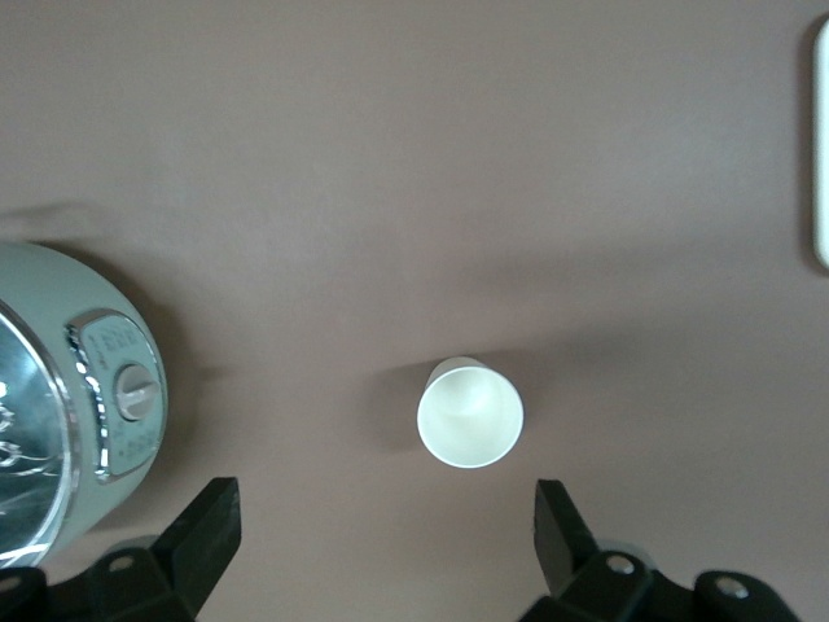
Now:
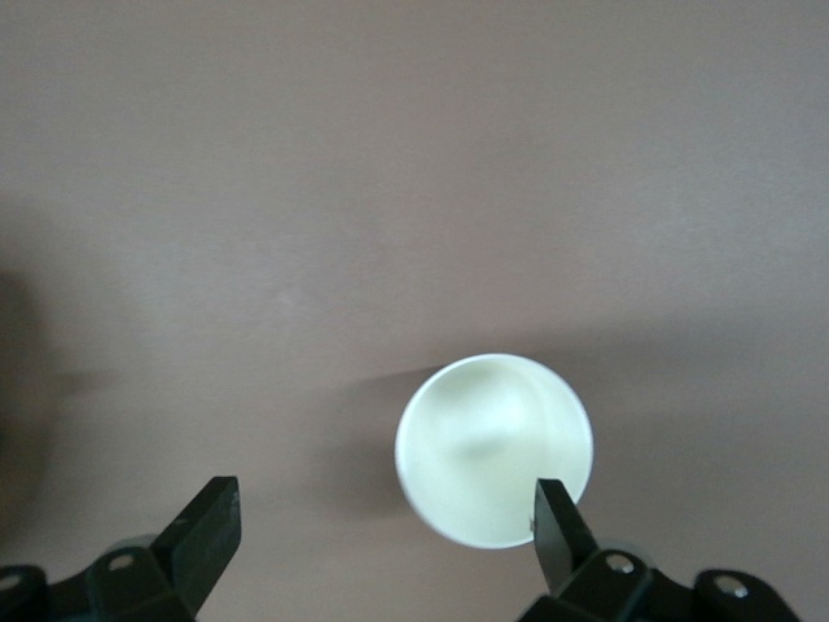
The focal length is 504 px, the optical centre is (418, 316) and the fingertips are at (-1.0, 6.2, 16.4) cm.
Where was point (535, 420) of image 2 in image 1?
[497, 405]
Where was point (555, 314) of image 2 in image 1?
[517, 326]
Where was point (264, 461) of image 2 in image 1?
[330, 420]
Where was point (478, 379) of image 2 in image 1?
[465, 377]
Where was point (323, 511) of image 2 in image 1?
[368, 448]
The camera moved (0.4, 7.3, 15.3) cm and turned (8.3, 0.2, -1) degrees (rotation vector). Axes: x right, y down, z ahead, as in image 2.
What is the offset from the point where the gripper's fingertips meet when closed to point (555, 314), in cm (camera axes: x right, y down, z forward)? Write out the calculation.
In image 1: (517, 326)
Lens distortion: small
With the camera's turn undone = (517, 326) rotated by (-8.3, -0.2, 1) degrees = (516, 401)
Shift in y = 401 - 314 = 87 px
Pixels from centre = 401 - 316 = 85 px
Depth = (focal length * move down - pixels from centre * move ahead) / shift = (504 * 7.3 - 85 * 15.3) / 87 = (3679.2 - 1300.5) / 87 = 2378.7 / 87 = 27.3 cm
Right of the camera = (x - centre x) * depth / focal length = (555 - 418) * 27.3 / 504 = 7.4 cm
Down from the camera = (y - centre y) * depth / focal length = (314 - 316) * 27.3 / 504 = -0.1 cm
Offset = (right, down, depth) - fingertips = (7.4, -0.1, 27.3) - (-1.0, 6.2, 16.4) = (8.4, -6.3, 10.9) cm
Is that point where the fingertips would close? no
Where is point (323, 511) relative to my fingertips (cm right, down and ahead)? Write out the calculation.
In image 1: (368, 448)
Lens distortion: small
With the camera's turn undone = (368, 448) rotated by (-8.3, -0.2, 1) degrees = (361, 529)
Shift in x = 361 - 323 = 38 px
Pixels from centre = 361 - 418 = -57 px
Depth = (focal length * move right - pixels from centre * move ahead) / shift = (504 * 0.4 - (-57) * 15.3) / 38 = (201.6 - (-872.1)) / 38 = 1073.7 / 38 = 28.3 cm
Right of the camera = (x - centre x) * depth / focal length = (323 - 418) * 28.3 / 504 = -5.3 cm
Down from the camera = (y - centre y) * depth / focal length = (511 - 316) * 28.3 / 504 = 10.9 cm
Offset = (right, down, depth) - fingertips = (-5.3, 10.9, 28.3) - (-1.0, 6.2, 16.4) = (-4.3, 4.7, 11.9) cm
Is that point where the fingertips would close? no
